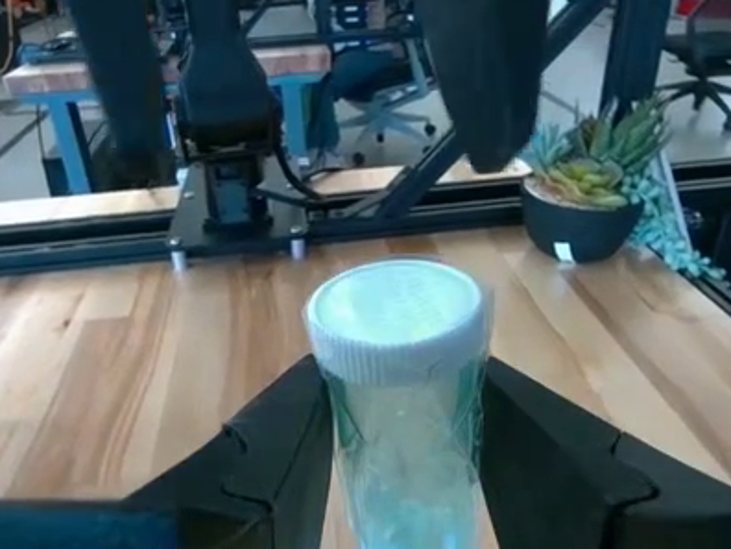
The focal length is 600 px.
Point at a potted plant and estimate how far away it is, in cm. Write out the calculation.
Position in the image: (587, 161)
Edges: (595, 115), (595, 259)
Apparent span = 259 − 115 = 144 px
True span ≈ 12.3 cm
Distance from the camera = focal length × true span ÷ apparent span = 600 × 12.3 ÷ 144 = 51.2 cm
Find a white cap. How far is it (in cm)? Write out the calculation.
Position in the image: (395, 315)
Edges: (307, 322), (488, 322)
Apparent span = 488 − 307 = 181 px
True span ≈ 2.9 cm
Distance from the camera = focal length × true span ÷ apparent span = 600 × 2.9 ÷ 181 = 9.6 cm
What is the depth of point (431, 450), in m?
0.10
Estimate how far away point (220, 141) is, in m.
0.50
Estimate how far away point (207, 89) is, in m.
0.47
